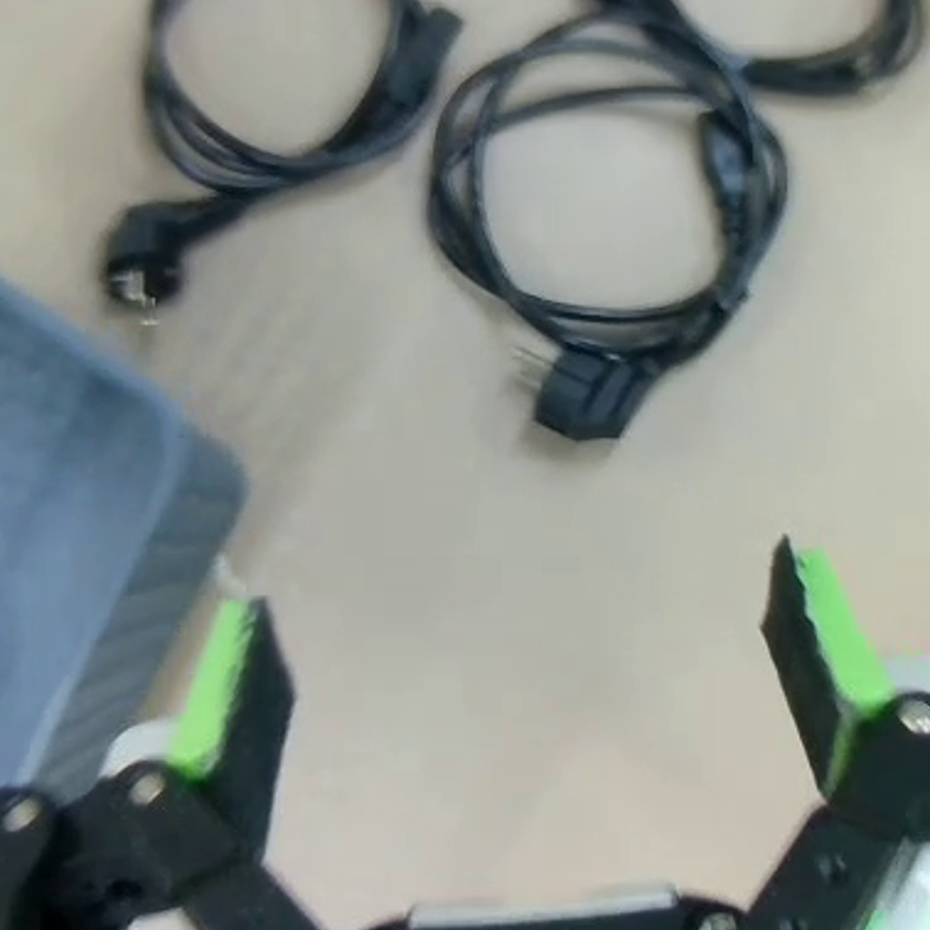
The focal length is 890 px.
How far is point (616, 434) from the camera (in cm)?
36.0
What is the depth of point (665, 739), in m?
0.356
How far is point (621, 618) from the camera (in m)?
0.363
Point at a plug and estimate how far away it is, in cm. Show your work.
Position in the image: (586, 394)
Opposite edges: (573, 439), (590, 352)
Size in the image = √((590 − 573)² + (439 − 352)²) = 89 px
Physical size ≈ 3.5 cm
Depth = focal length × physical size / size in the image = 890 × 3.5 / 89 = 35.0 cm
